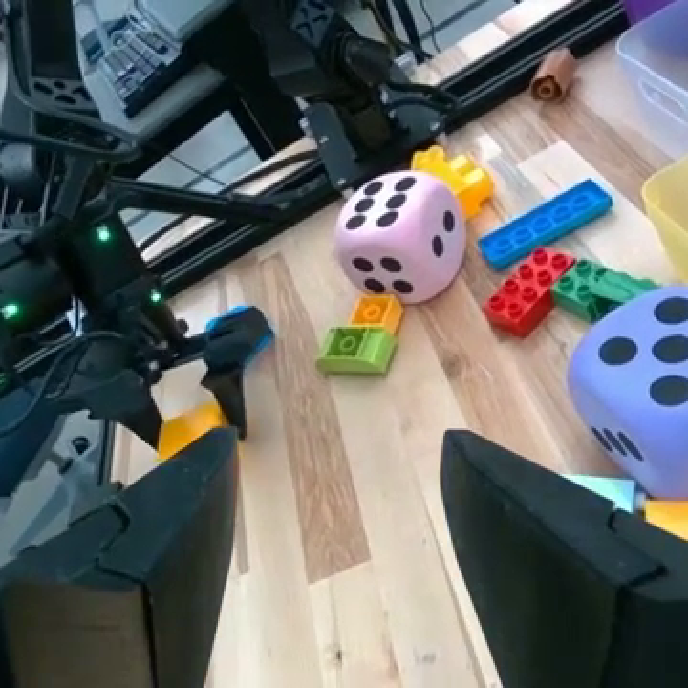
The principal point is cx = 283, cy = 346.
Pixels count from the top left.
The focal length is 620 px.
> Describe the pink die's position with the gripper's fingertips as the reference point: three values x, y, z in centimeters, camera axes x right, y down, z forward.
(7.5, -9.7, 35.2)
